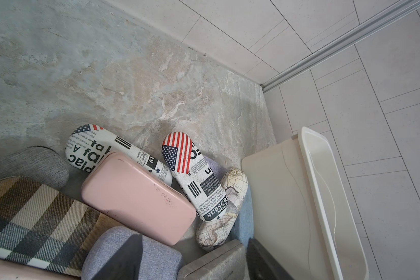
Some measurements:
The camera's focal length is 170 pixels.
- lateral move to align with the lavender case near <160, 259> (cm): 4.5 to the left
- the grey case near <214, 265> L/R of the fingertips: right
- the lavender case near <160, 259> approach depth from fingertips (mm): 66
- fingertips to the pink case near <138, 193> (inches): 6.0
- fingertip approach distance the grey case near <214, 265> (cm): 9.5
